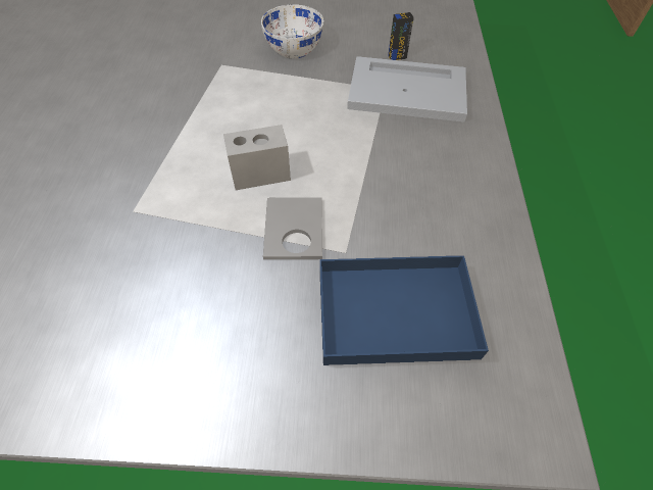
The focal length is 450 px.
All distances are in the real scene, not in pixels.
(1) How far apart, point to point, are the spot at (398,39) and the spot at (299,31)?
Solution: 0.209 m
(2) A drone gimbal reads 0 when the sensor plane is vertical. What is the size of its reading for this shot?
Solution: 55°
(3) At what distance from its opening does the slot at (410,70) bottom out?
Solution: 0.010 m
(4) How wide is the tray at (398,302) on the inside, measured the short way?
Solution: 0.128 m
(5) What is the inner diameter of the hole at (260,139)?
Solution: 0.023 m
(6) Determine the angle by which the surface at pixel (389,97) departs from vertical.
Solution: 90°
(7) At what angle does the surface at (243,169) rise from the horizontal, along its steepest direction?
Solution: 90°
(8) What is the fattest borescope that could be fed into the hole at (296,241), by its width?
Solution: 0.041 m
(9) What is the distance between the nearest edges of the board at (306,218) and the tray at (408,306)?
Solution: 0.018 m
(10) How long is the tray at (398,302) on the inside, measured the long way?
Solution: 0.188 m
